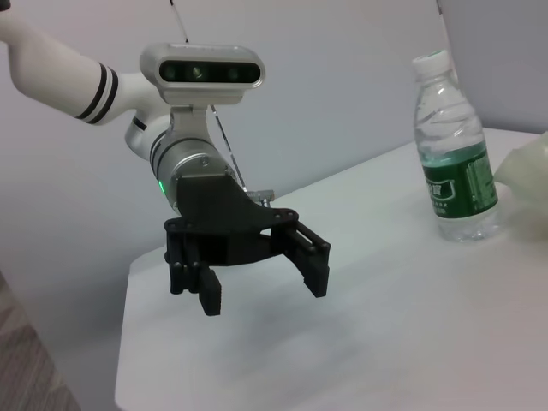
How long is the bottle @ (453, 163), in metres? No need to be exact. 0.18
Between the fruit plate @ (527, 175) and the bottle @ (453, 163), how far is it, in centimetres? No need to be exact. 8
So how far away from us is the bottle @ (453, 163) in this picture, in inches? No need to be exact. 18
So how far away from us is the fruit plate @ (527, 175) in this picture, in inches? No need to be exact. 20
